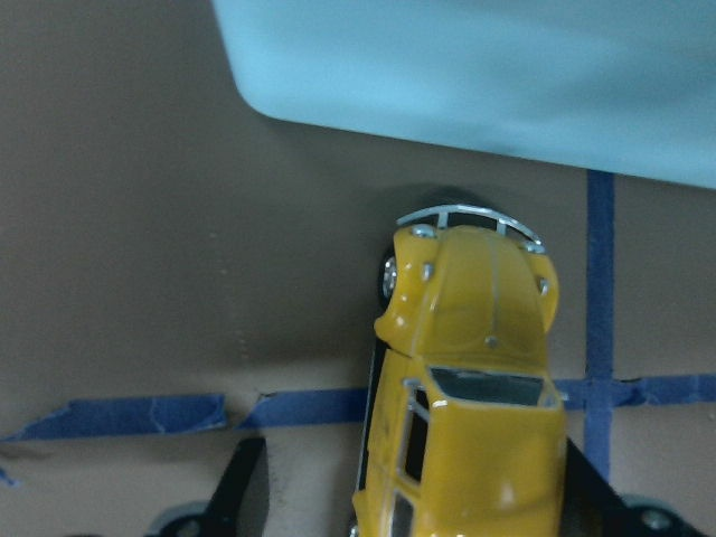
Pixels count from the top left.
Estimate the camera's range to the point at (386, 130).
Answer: 141 millimeters
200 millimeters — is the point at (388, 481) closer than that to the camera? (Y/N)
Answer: Y
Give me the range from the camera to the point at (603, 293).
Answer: 171 millimeters
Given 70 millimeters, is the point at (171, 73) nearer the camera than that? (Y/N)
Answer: N
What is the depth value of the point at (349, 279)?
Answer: 151 millimeters
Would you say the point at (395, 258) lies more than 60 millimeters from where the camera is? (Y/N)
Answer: Y
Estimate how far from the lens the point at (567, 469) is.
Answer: 123 millimeters
